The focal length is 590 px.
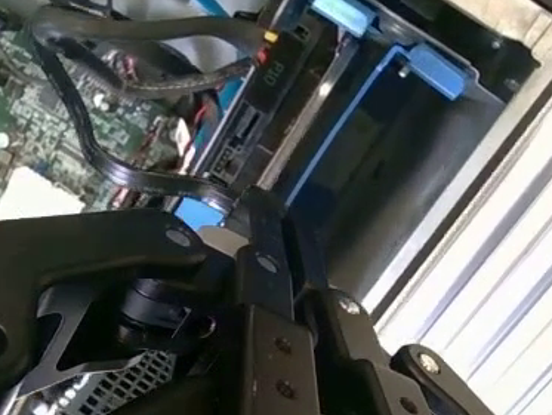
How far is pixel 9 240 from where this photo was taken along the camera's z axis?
0.090 m

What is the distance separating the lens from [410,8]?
0.166m

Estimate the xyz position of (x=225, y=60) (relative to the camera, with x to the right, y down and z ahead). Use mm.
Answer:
(-27, -77, 316)

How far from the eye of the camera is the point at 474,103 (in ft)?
0.649

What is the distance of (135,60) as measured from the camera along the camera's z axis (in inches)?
12.23

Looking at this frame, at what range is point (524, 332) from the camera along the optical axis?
0.351 metres

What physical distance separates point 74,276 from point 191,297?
2.5 cm

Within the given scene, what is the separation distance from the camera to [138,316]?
109mm

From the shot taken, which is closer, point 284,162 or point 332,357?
point 332,357

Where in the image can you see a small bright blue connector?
[199, 211]

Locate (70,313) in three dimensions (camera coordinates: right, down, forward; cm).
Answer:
(-3.5, 1.8, 9.6)

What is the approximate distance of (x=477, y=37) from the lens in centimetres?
16.5

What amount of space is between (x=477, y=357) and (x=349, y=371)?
0.935ft

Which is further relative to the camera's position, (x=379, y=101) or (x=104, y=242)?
(x=379, y=101)

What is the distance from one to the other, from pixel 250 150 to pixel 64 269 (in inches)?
4.08

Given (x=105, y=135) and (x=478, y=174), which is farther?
(x=105, y=135)

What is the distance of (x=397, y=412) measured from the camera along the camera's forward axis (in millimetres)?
91

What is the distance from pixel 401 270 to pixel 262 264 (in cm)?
6.8
